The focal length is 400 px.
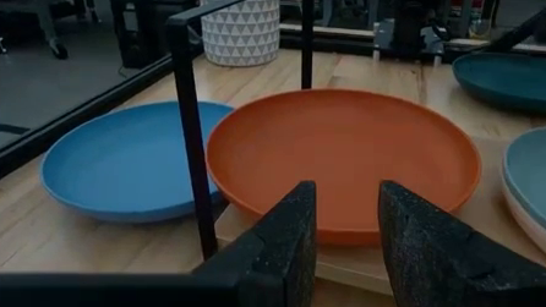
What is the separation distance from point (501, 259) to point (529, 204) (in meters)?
0.206

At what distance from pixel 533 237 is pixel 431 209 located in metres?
0.198

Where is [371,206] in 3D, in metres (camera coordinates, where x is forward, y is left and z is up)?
(0.277, -0.070, -0.037)

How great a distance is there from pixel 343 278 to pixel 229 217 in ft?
0.268

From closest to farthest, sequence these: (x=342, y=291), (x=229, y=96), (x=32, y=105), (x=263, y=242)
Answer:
(x=263, y=242)
(x=342, y=291)
(x=229, y=96)
(x=32, y=105)

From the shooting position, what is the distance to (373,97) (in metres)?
0.358

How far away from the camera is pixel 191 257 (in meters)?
0.299

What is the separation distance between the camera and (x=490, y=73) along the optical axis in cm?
58.5

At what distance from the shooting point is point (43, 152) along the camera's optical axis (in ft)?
1.425

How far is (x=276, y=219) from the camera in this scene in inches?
3.19

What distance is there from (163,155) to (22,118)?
2.351 metres

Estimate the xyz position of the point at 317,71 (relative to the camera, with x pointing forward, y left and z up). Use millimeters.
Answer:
(627, -72, 132)

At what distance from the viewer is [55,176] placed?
0.355 meters

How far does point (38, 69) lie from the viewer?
120.31 inches

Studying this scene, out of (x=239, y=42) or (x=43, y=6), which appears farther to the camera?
(x=43, y=6)

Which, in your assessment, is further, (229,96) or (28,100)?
(28,100)

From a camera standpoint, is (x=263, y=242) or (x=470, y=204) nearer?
(x=263, y=242)

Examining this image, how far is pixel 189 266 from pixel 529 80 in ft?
1.870

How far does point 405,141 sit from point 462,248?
277 mm

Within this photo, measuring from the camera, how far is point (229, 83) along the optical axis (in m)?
0.591

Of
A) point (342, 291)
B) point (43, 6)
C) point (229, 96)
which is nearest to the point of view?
point (342, 291)

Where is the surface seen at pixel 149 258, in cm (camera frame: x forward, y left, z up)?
(30.0, 8.7, -7.5)

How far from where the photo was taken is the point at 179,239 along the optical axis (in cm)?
31.6
